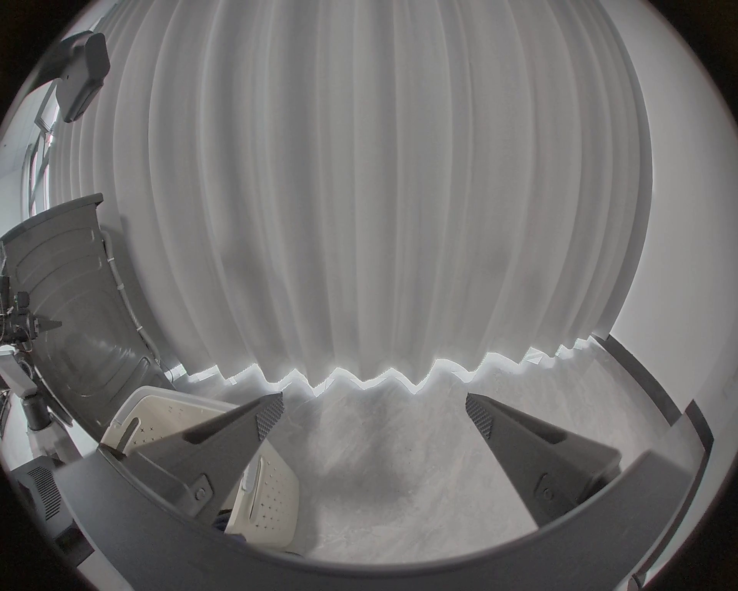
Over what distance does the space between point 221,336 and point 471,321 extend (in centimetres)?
93.4

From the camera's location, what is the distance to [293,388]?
72.7 centimetres

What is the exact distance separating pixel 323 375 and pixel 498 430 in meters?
0.731

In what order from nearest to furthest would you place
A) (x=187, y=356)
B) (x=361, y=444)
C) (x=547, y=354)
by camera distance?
1. (x=361, y=444)
2. (x=187, y=356)
3. (x=547, y=354)

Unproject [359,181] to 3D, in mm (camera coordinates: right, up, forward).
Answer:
(-22, 259, 417)

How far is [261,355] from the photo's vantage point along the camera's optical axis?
64.6 centimetres

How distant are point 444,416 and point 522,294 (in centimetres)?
51.2

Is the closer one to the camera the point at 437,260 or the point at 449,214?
the point at 449,214

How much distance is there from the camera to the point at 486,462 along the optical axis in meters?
0.434

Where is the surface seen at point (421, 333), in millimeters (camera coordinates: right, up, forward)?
(163, -119, 616)

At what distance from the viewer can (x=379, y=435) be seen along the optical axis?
0.559m

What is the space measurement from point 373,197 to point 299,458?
758 millimetres

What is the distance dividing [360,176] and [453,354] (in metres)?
0.709

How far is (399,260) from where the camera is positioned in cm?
53.8

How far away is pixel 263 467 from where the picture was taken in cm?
24.7

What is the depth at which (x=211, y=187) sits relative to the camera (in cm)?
38.0

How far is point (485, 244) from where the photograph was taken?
1.764 ft

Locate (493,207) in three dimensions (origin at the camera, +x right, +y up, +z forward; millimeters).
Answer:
(351, 248, 484)

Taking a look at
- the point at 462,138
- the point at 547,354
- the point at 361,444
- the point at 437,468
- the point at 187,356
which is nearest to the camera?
the point at 462,138

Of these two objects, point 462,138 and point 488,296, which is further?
point 488,296

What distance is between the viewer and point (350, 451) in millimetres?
512

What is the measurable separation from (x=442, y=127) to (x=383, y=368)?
0.766 meters

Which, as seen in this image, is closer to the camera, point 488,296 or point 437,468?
point 437,468
